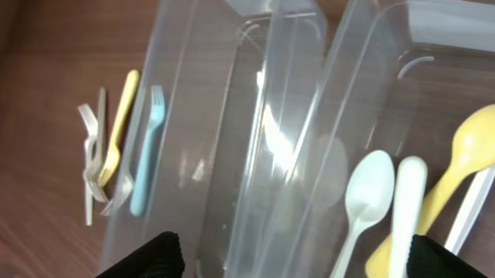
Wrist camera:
If the photo were rotated 90 degrees counterclockwise, would the pale yellow plastic spoon at 484,137 appear above or below the white spoon at 371,185?
=> Above
For someone standing behind the camera and facing the same way, is the white spoon at 371,185 to their right or left of the pale yellow plastic spoon at 484,137?
=> Left
